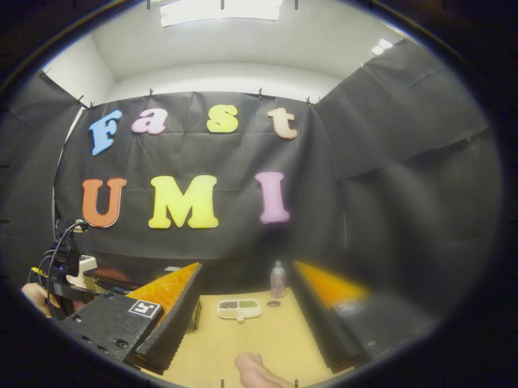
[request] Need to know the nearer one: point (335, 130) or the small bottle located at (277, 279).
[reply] the small bottle located at (277, 279)
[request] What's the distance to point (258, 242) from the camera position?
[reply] 33.1 inches
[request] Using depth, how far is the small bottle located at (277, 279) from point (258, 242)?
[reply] 10.2 inches
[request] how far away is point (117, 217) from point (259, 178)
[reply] 31.8 inches
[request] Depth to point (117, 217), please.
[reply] 25.8 inches
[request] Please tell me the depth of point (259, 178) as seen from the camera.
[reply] 36.6 inches
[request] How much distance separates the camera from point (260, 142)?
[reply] 38.8 inches
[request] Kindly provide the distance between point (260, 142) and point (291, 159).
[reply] 8.6 inches
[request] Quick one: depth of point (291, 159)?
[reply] 39.6 inches
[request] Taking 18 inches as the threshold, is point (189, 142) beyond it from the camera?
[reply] yes
